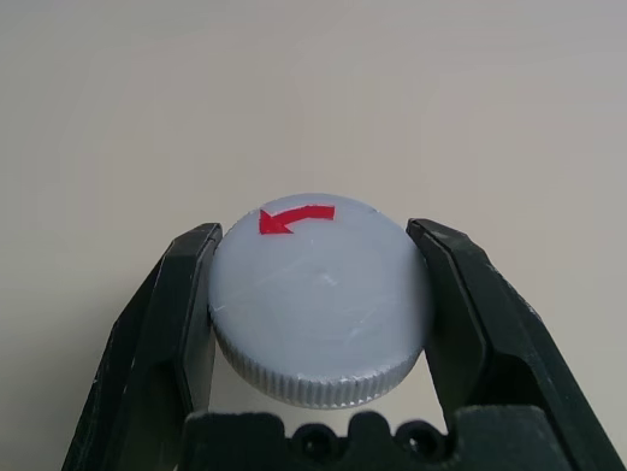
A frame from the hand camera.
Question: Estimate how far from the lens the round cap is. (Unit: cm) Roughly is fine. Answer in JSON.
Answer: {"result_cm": 10}

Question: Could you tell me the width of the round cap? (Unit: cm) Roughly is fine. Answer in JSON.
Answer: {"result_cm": 5}

